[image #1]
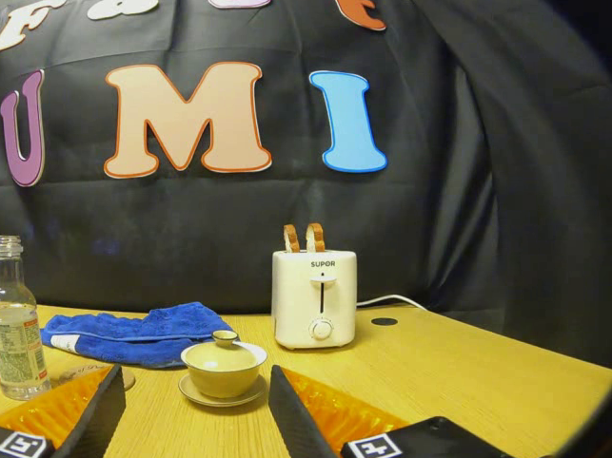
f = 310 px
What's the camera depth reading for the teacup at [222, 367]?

9.9 inches

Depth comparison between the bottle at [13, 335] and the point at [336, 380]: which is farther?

The point at [336, 380]

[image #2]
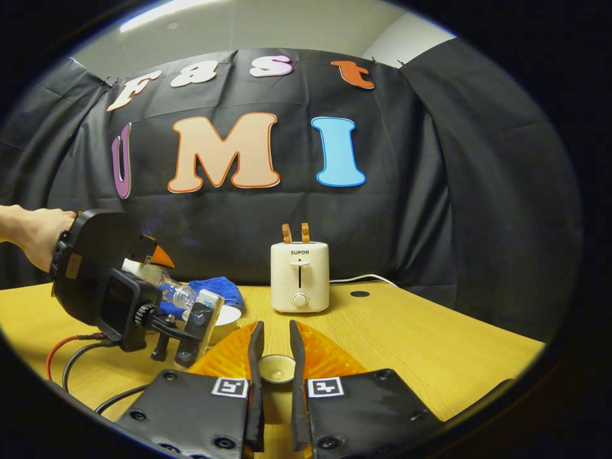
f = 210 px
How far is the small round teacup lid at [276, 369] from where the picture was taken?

3.5 inches

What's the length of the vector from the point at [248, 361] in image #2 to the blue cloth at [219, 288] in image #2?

16.6 inches

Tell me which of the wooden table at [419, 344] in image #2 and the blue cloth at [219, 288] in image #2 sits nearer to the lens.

The wooden table

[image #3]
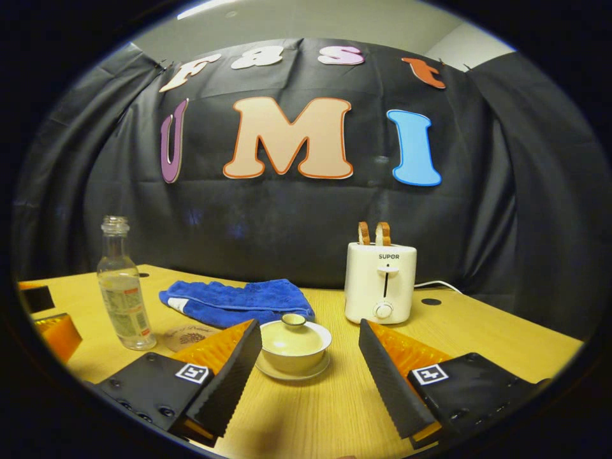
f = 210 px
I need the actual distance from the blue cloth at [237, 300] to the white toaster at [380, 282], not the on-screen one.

10.5 inches

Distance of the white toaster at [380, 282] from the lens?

12.5 inches

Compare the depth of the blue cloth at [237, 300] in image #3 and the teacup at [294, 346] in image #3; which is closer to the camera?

The teacup

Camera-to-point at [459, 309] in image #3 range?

13.5 inches

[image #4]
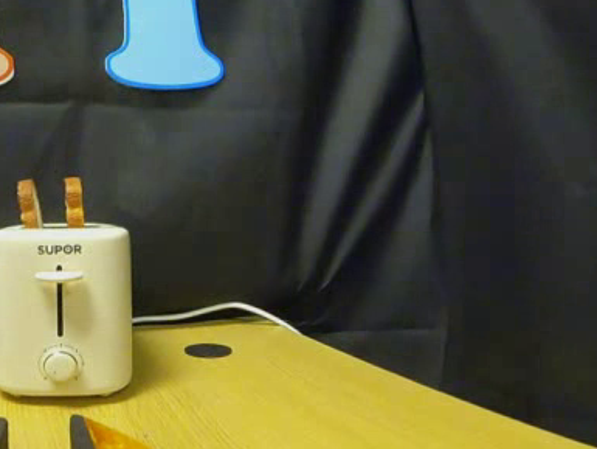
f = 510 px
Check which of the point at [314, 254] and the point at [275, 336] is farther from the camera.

The point at [314, 254]

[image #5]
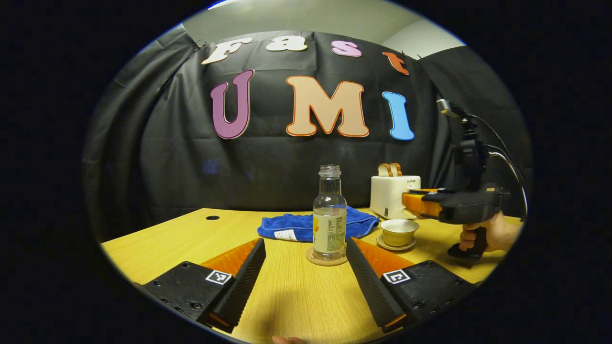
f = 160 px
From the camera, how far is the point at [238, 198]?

25.0 inches

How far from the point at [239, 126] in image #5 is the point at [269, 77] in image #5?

12.0 inches

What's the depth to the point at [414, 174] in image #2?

25.7 inches

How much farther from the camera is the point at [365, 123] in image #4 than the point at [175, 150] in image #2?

7.9 inches

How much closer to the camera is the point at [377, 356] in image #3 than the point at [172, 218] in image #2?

18.5 inches

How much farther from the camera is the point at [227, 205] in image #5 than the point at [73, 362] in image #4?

11.0 inches

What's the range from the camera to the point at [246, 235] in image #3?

22.7 inches

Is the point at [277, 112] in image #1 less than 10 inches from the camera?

Nope

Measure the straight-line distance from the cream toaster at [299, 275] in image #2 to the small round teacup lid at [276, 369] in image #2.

12.1 inches

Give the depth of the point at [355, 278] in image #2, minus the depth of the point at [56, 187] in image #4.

4.1 inches

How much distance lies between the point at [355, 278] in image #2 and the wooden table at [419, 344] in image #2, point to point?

17.1 inches

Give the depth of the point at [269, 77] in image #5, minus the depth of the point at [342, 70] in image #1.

-6.4 inches

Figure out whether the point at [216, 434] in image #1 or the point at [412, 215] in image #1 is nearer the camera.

The point at [216, 434] in image #1

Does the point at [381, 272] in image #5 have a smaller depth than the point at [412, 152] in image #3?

Yep

